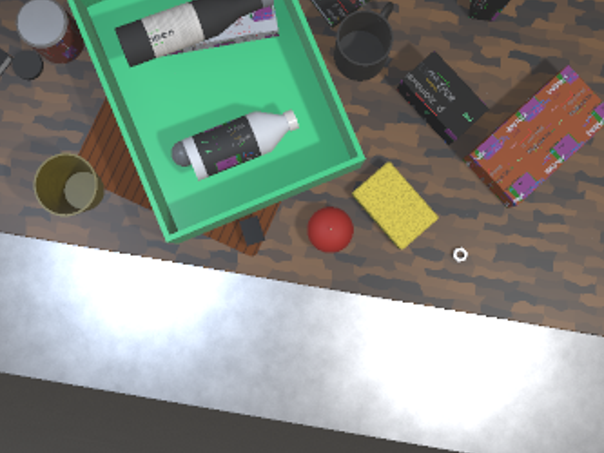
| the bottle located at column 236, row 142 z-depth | 4.1 feet |
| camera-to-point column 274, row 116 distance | 4.2 feet |
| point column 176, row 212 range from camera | 4.4 feet |
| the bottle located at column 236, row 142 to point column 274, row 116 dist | 0.2 feet |
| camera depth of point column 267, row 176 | 4.4 feet |
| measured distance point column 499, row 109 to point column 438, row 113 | 0.4 feet |
